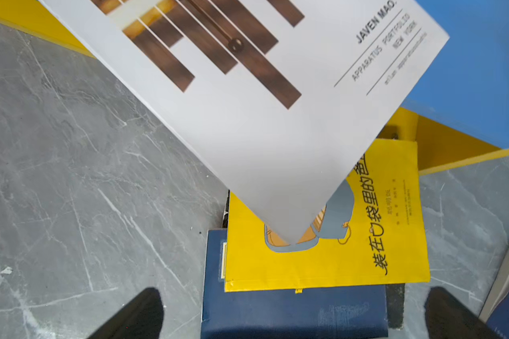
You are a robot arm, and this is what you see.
**If you ran a tape measure from the lens to each object, which of the yellow book at pixel [361, 243] or the large book at pixel [247, 18] would give the larger reading?
a: the yellow book
b: the large book**
a

**Turned upside down by a half turn, would the image show the navy book at pixel [340, 313] in its right half?
a: no
b: yes**
a

**If the image were rotated 180 degrees, which side of the navy book at pixel [340, 313] would the large book at pixel [247, 18] be on, right or left?
a: left
b: right**
b

**If a crop mistakenly cut the yellow book at pixel [361, 243] out of the photo, which half was removed, right or left?
a: right
b: left**
a

**If the large book at pixel [247, 18] were perfectly sharp in this shot, would any blur on the navy book at pixel [340, 313] come from it being in front of the focus or behind the focus?
a: in front of the focus
b: behind the focus**
b

**If the arm is centered on the large book at pixel [247, 18] and needs to be centered on the yellow book at pixel [361, 243], does it move left or right in the camera view?
a: right
b: left**
a

